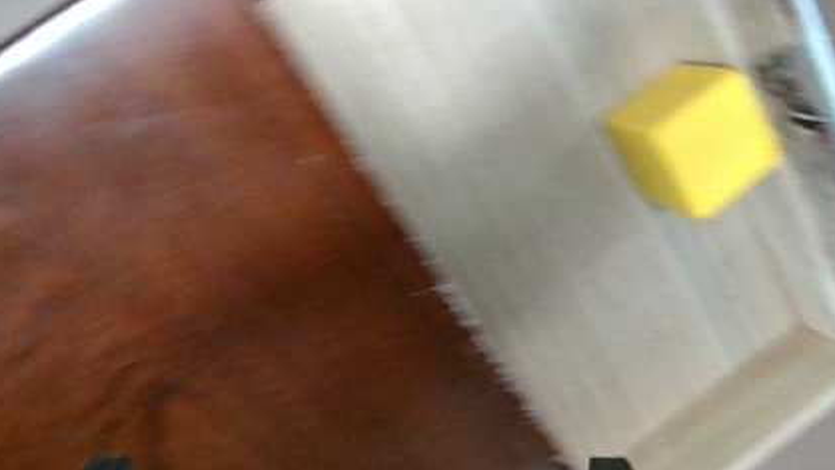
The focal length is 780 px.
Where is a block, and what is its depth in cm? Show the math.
Location: (694, 137)
Edges: (635, 182), (758, 93)
Size in pixels = √((758 - 635)² + (182 - 93)²) = 152 px
Actual size ≈ 6.7 cm
Depth = focal length × actual size / size in pixels = 780 × 6.7 / 152 = 34.4 cm
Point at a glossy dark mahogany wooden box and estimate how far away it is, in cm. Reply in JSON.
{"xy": [116, 245], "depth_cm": 24.4}
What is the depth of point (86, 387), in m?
0.25
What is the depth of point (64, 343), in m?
0.25
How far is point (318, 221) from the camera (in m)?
0.26
